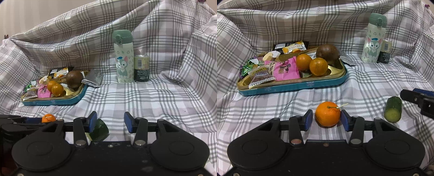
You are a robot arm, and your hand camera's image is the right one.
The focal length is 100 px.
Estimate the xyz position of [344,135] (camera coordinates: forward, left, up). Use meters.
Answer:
(0.146, -0.028, -0.075)

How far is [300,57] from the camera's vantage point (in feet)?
0.67

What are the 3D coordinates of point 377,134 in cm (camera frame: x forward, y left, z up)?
(6.4, -3.9, -3.5)

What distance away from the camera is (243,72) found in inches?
8.28

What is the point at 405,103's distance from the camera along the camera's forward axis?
18.8 cm

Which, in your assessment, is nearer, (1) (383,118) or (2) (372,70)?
(1) (383,118)

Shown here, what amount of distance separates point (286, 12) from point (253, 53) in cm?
19.6

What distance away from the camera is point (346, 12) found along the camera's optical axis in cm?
25.0

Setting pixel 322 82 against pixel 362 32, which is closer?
pixel 322 82

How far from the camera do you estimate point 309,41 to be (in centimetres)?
35.3

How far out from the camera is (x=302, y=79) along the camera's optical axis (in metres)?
0.20

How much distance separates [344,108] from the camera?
184mm

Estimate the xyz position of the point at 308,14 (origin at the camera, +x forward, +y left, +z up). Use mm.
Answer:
(242, 53, 222)

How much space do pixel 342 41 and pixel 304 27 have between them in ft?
0.50

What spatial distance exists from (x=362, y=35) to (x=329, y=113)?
33.0 cm

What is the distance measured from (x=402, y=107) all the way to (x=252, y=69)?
38.4 centimetres

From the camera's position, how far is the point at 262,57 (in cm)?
27.2

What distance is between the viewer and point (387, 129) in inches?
2.91

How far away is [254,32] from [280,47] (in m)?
0.13

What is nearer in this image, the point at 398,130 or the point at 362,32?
the point at 398,130

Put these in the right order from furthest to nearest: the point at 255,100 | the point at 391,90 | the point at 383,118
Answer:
the point at 391,90 → the point at 255,100 → the point at 383,118

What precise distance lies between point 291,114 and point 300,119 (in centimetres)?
6.8

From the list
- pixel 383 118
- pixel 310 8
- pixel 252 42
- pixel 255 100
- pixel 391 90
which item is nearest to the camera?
pixel 383 118
